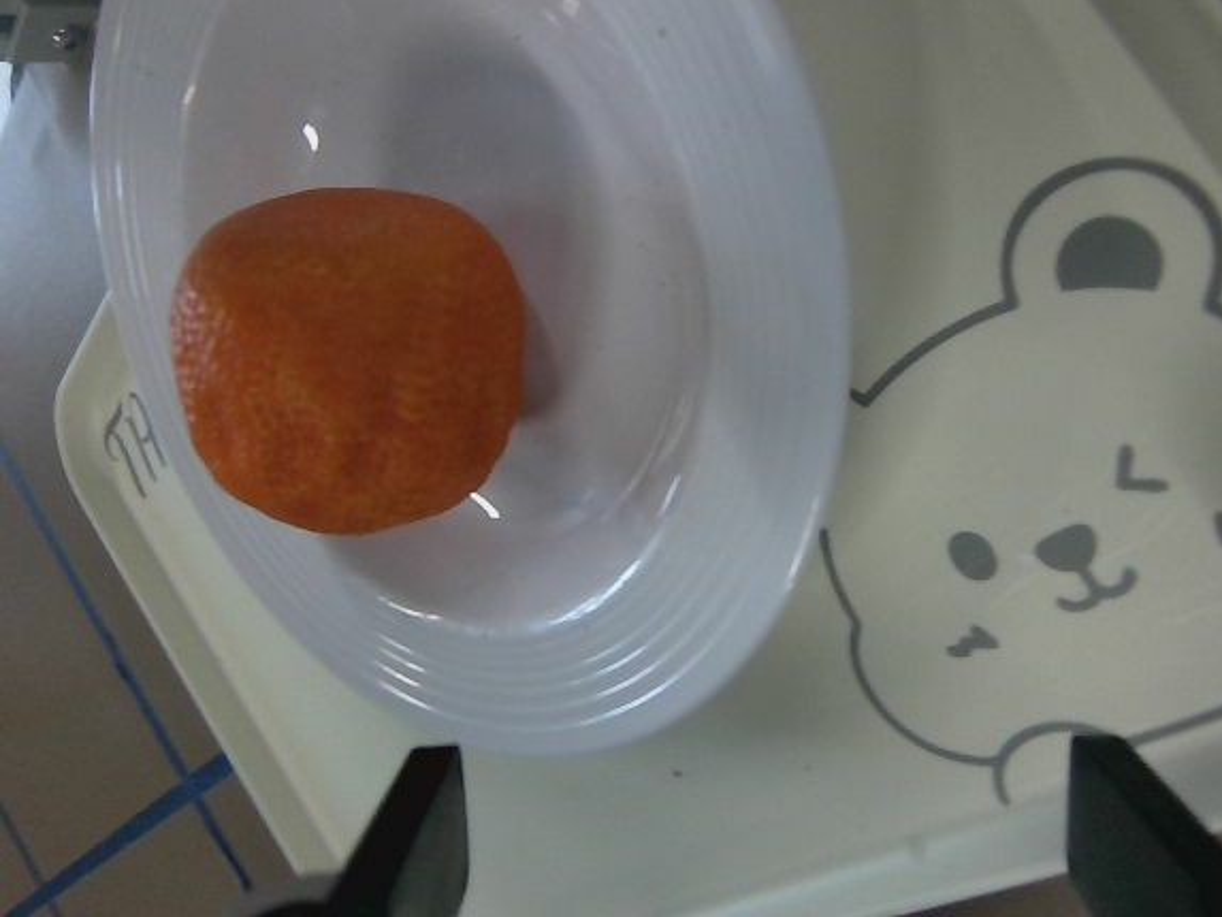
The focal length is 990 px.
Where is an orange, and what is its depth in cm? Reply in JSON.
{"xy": [348, 320], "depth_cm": 19.9}
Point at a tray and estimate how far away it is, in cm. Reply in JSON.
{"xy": [1101, 478], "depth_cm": 17.7}
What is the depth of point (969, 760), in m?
0.21
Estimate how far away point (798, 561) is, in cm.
20.4
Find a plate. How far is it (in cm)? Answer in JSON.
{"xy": [561, 65], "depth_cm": 21.2}
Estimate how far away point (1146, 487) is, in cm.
17.4
